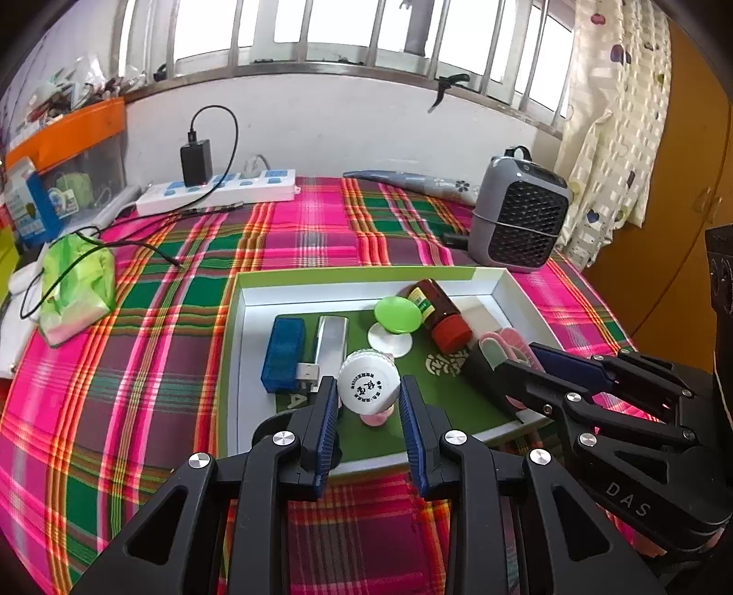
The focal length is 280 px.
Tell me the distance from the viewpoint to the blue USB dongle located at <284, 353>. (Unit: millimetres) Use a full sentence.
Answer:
The estimated depth of the blue USB dongle located at <284, 353> from the camera is 172 millimetres.
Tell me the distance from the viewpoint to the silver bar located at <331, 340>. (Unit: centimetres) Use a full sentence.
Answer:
The estimated depth of the silver bar located at <331, 340> from the camera is 19.2 centimetres.
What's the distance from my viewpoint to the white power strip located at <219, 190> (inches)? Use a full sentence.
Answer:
The distance between the lens and the white power strip located at <219, 190> is 12.9 inches.
